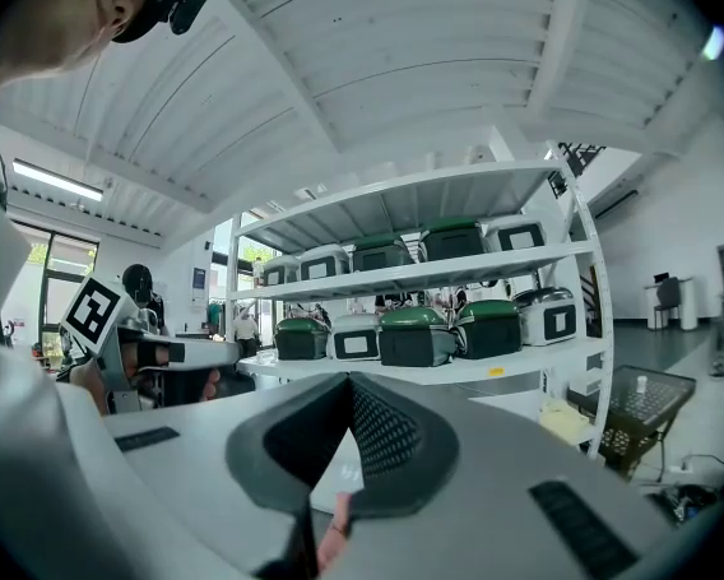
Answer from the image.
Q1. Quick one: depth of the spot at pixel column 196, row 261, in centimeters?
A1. Maybe 391.4 cm.

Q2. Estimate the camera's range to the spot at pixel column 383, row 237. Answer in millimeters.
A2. That's 1053 mm.

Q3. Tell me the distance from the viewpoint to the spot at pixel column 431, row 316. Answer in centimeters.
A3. It's roughly 83.7 cm from the lens.

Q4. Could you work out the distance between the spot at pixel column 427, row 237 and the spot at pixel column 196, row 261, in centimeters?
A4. Around 541.2 cm.

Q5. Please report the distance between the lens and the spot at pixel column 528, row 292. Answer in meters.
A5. That's 0.864 m.

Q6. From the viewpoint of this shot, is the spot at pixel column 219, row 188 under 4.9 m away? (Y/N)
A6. Y

